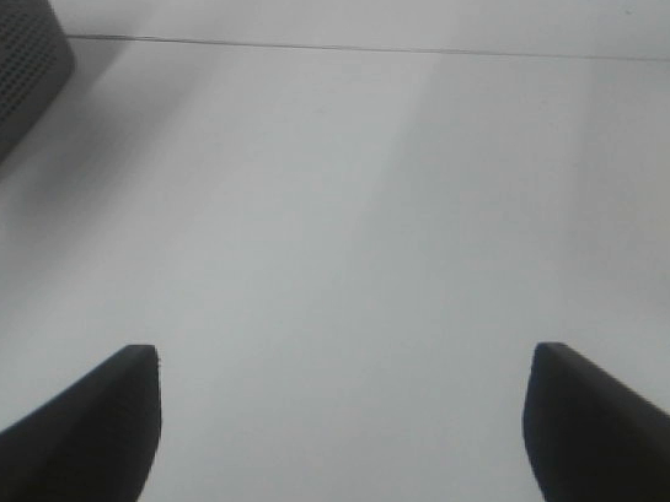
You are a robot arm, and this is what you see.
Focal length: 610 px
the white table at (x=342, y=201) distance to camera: 541 millimeters
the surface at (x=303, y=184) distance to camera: 564 millimeters
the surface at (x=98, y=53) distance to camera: 768 millimeters
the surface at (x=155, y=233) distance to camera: 544 millimeters
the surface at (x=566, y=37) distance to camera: 660 millimeters
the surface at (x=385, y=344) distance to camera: 438 millimeters
